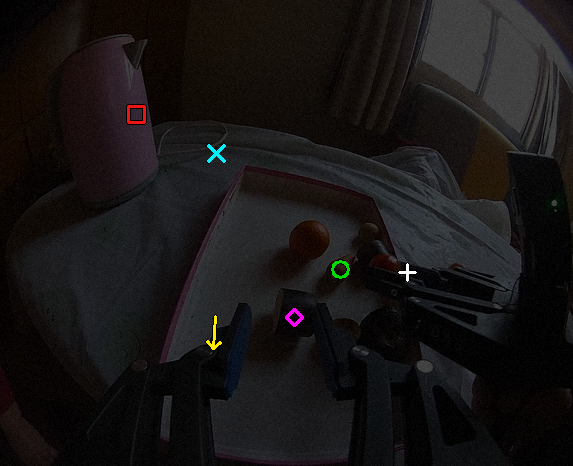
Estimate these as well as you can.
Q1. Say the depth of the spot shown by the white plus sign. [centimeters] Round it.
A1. Close to 16 centimetres.

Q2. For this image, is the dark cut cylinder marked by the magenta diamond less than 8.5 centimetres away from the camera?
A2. no

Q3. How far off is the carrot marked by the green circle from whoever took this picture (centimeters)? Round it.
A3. It's about 20 centimetres away.

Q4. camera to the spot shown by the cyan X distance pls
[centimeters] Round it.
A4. The camera is 35 centimetres from the spot shown by the cyan X.

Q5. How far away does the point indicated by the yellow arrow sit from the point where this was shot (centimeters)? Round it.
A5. It's 8 centimetres away.

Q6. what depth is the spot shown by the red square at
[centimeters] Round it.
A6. About 20 centimetres from the camera.

